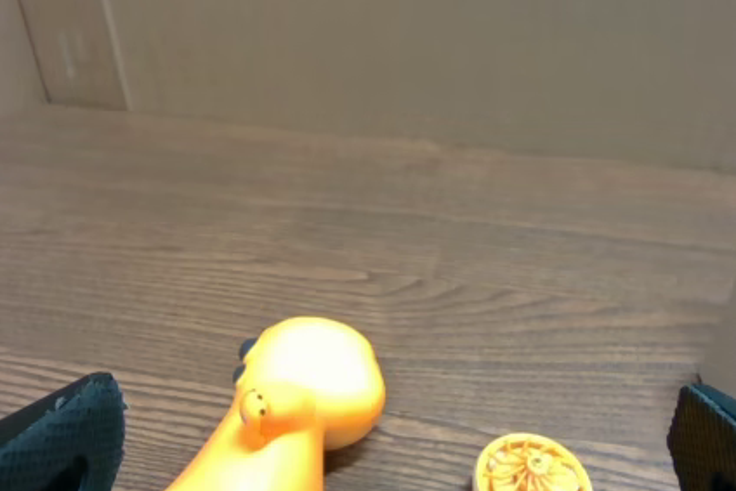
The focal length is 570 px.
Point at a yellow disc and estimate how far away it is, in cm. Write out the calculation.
Position in the image: (528, 472)
Edge pixels: (474, 473), (585, 473)
Size in pixels = 585 - 474 = 111 px
Physical size ≈ 5.0 cm
Distance from the camera = focal length × physical size / size in pixels = 570 × 5.0 / 111 = 25.7 cm
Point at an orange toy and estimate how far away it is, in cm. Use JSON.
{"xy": [308, 399], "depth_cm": 23.2}
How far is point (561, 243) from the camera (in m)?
0.455
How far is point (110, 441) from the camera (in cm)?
9.1
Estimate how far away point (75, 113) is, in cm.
65.6
